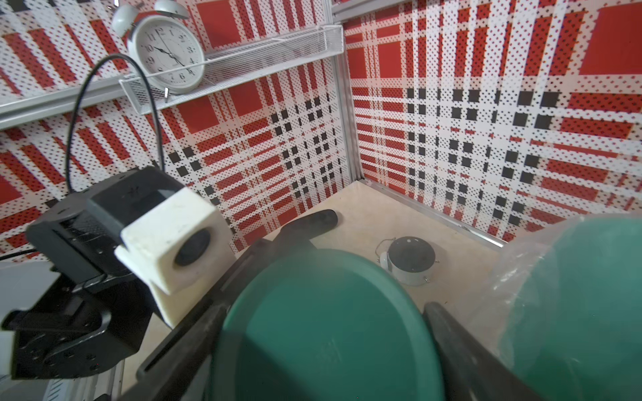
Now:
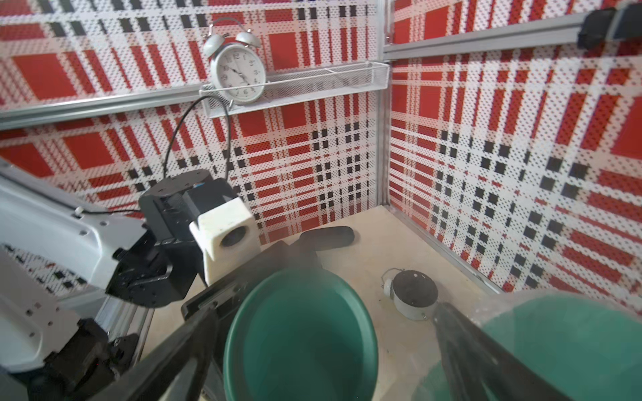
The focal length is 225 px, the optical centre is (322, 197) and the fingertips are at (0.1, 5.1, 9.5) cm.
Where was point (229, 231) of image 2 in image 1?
[184, 241]
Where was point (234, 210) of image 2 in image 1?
[183, 207]
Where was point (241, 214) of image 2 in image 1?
[198, 210]
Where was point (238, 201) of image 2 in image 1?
[189, 194]
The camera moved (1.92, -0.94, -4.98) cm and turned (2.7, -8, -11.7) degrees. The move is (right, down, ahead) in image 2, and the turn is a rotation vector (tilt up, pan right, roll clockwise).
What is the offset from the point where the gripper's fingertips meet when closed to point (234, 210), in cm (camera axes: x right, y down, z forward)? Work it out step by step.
In image 1: (183, 207)
Lens distortion: small, but non-square pixels can throw off triangulation
Depth ≈ 17.0 cm
Right of the camera = (x - centre x) · depth / focal length = (234 - 322) · 17.0 / 225 = -6.6 cm
Down from the camera = (y - centre y) · depth / focal length = (210 - 197) · 17.0 / 225 = 1.0 cm
From the fingertips = (right, down, depth) - fingertips = (-6.6, 1.0, 17.0) - (0.1, 5.1, 9.5) = (-6.7, -4.1, 7.5) cm
Is that point where the fingertips would close? no
